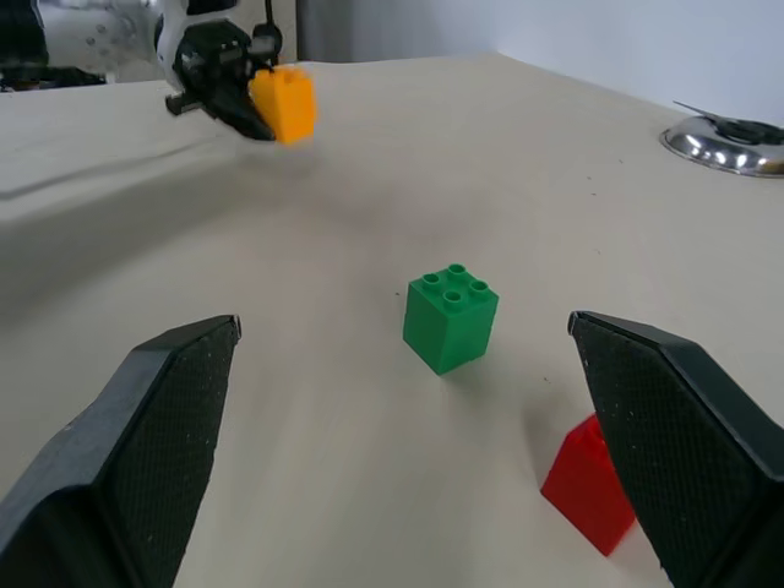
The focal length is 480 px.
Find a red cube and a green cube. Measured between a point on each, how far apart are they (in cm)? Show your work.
Red cube: pixel (576, 489), depth: about 17.1 cm
Green cube: pixel (450, 305), depth: about 21.9 cm
Difference across the image: about 7.6 cm
Depth difference = 21.9 - 17.1 = 4.8 cm
Distance = sqrt(difference across the image^2 + depth difference^2) = sqrt(7.6^2 + 4.8^2) = 9.0 cm
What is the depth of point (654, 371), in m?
0.073
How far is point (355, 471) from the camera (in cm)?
19.6
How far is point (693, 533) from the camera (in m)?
0.065
